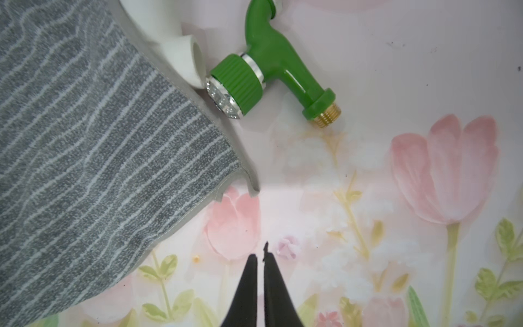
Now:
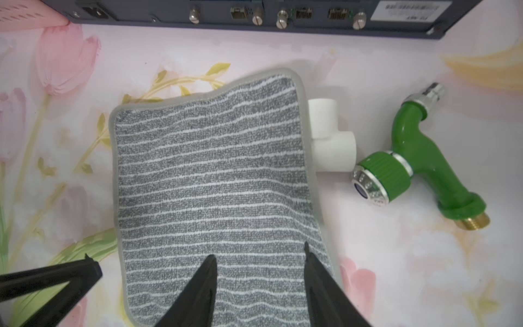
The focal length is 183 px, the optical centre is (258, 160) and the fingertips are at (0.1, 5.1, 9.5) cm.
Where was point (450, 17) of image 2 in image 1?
out of view
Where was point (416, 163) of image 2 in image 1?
[266, 64]
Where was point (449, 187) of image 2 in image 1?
[303, 86]
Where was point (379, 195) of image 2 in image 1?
[229, 107]
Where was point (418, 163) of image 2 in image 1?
[269, 63]
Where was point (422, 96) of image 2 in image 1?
out of view
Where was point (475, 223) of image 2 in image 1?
[328, 117]
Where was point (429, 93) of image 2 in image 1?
out of view
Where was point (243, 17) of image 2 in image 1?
out of view
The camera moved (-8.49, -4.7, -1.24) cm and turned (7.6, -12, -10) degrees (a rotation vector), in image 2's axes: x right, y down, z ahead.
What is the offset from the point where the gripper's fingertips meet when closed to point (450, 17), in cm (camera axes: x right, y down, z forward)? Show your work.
Match in image 1: out of view, so can't triangulate
Estimated depth ≈ 15.0 cm
Right of the camera ≈ 15.7 cm
Down from the camera ≈ -10.9 cm
Offset = (right, down, depth) - fingertips = (15.7, -10.9, 15.0) - (0.1, 5.1, 9.5) = (15.6, -16.0, 5.5) cm
Would the fingertips close on that exact spot? no
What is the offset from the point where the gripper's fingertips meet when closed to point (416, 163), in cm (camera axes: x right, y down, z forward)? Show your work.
Match in image 1: (266, 64)
Lens distortion: small
Without the rotation = (266, 64) rotated by (-7.6, 12, 10) degrees = (318, 96)
Parallax in x = 318 - 416 = -98 px
Pixels from centre = 318 - 258 = 60 px
Depth = (focal length · move right - pixels from centre · move ahead) / parallax = (183 · (-8.49) - 60 · (-1.24)) / (-98) = (-1553.67 - (-74.4)) / (-98) = -1479.27 / (-98) = 15.1 cm
Right of the camera = (x - centre x) · depth / focal length = (416 - 258) · 15.1 / 183 = 13.0 cm
Down from the camera = (y - centre y) · depth / focal length = (163 - 160) · 15.1 / 183 = 0.2 cm
Offset = (right, down, depth) - fingertips = (13.0, 0.2, 15.1) - (0.1, 5.1, 9.5) = (12.9, -4.9, 5.6) cm
Would the fingertips close on that exact spot? no
